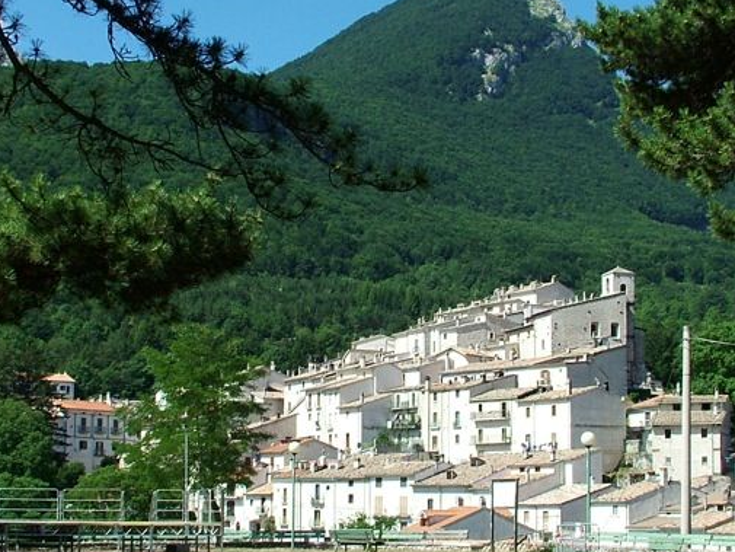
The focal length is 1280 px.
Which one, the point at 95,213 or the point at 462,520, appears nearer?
the point at 95,213

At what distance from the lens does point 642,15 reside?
15.8 metres

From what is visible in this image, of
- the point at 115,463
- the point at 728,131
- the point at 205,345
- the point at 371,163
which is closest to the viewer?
the point at 371,163

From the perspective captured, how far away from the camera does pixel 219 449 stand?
46.0 m

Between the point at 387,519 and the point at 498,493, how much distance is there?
6038 millimetres

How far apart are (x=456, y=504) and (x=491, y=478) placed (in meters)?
2.78

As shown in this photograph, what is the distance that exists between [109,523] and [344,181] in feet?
66.4

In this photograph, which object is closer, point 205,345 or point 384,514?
point 205,345

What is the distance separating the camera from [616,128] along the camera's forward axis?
658 inches

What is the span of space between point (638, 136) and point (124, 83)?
8908 millimetres

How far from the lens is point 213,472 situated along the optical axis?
4574cm

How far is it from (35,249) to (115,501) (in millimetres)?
25394

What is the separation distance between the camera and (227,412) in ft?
153

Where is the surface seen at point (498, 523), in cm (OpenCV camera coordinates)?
(576, 1088, 5596)

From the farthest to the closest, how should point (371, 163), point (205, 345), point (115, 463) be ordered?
1. point (115, 463)
2. point (205, 345)
3. point (371, 163)

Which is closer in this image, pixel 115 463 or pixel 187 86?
pixel 187 86

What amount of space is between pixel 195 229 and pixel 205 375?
123 feet

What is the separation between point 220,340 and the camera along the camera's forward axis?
49.0m

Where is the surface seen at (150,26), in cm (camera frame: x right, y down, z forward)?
(-137, -157, 815)

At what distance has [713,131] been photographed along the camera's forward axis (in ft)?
46.1

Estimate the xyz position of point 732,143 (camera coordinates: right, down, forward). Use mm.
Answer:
(3976, -1439, 13943)

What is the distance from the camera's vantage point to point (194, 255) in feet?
30.5

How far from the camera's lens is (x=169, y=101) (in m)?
8.57
